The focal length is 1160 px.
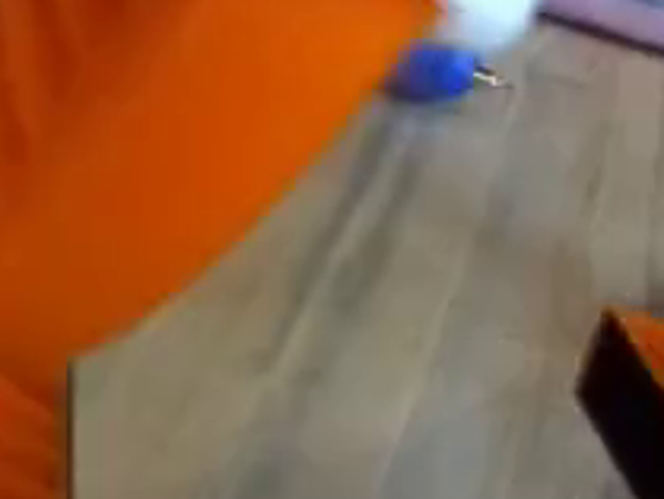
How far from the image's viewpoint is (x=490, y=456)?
47.2 cm

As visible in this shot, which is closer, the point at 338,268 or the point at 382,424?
the point at 382,424

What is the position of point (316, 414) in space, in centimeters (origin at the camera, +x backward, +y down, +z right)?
(-46.1, 6.5, -0.7)

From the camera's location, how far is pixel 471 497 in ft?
1.465

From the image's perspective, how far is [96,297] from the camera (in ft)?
0.394

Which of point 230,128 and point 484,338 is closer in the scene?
point 230,128

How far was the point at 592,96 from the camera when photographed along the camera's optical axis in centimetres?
80.7

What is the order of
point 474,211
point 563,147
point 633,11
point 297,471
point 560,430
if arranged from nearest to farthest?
point 297,471 → point 560,430 → point 474,211 → point 563,147 → point 633,11

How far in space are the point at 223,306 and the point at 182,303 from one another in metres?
0.018

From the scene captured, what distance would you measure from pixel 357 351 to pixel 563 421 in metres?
0.086

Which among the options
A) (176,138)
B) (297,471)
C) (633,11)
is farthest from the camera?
(633,11)

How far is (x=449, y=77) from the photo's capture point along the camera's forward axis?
72.2cm

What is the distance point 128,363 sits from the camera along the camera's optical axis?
45.4 centimetres

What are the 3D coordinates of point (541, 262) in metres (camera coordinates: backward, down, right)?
(-0.607, 0.007, 0.099)

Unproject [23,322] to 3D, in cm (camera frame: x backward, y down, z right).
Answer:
(-11.9, 0.8, -3.2)

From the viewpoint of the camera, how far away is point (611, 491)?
0.474m

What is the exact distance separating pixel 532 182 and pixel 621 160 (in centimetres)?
7.9

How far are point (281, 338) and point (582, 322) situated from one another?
0.153 meters

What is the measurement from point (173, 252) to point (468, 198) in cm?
53.5

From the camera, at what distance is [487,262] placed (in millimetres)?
593

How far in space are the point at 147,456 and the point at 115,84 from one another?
32.6 centimetres

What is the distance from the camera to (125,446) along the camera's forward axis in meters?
0.414

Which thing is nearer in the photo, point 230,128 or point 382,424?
point 230,128
